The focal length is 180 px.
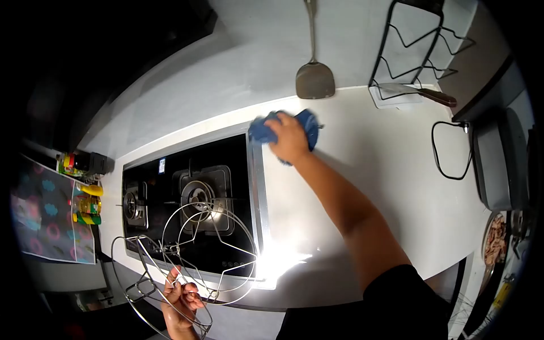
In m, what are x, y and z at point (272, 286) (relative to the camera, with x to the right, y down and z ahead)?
(-0.004, 0.326, 0.409)

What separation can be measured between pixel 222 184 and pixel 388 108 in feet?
1.738

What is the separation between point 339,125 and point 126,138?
98.8cm

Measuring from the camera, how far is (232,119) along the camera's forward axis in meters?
0.519

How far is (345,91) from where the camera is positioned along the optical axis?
44.7 cm

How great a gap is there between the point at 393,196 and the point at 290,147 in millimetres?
286

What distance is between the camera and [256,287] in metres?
0.416

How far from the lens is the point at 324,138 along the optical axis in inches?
17.50

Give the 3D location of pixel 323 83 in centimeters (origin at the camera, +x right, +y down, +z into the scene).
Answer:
(11.7, -20.2, 36.1)

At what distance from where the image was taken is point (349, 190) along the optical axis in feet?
0.972

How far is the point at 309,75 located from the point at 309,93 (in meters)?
0.049

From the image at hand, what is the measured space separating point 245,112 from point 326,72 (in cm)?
27.1

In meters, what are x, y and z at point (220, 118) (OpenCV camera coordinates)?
(-0.172, -0.167, 0.535)

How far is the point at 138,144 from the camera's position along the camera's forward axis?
65.8 cm

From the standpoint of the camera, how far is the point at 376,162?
1.290ft

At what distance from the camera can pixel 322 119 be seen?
18.06 inches

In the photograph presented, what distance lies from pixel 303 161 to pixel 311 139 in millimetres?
93

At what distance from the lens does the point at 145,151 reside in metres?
0.612
